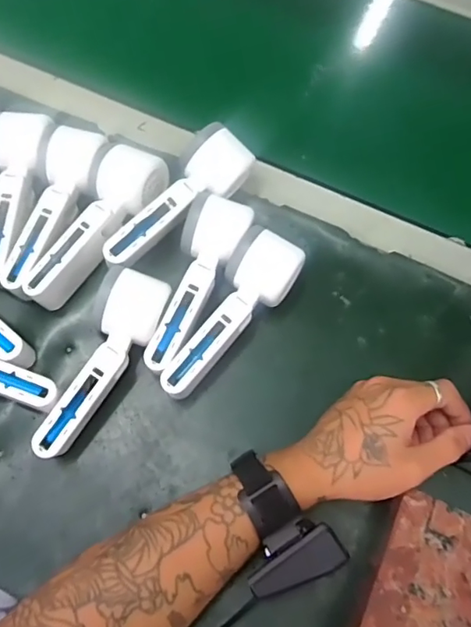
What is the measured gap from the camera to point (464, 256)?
52.2 cm

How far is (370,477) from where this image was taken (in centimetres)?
38.4

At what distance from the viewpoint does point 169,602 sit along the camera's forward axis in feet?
1.172

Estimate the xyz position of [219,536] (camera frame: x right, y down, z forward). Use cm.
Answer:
(-1.1, 15.5, 37.3)

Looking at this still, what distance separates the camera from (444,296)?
495 millimetres

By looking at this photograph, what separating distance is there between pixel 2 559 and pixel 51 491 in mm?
59

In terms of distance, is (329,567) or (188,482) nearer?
(329,567)

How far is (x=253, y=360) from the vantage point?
0.477m

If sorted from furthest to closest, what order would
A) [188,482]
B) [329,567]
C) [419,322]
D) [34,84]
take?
[34,84] → [419,322] → [188,482] → [329,567]

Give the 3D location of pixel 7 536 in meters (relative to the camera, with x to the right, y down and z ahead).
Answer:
(-0.178, 0.174, 0.418)

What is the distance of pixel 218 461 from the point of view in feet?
1.485

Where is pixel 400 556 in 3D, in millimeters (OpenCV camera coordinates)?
(120, 177, 390)

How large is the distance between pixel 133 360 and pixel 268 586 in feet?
0.689

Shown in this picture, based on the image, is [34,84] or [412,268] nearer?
[412,268]

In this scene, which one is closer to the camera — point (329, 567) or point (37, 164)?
point (329, 567)

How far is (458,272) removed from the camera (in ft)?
1.677

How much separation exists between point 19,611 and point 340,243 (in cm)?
38.9

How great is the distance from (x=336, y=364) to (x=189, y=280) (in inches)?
5.98

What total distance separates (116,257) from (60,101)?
0.220 meters

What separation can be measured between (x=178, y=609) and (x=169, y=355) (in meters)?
0.183

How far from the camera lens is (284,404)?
0.468 meters

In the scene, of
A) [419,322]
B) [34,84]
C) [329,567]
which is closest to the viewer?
[329,567]

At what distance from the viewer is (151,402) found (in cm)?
46.5
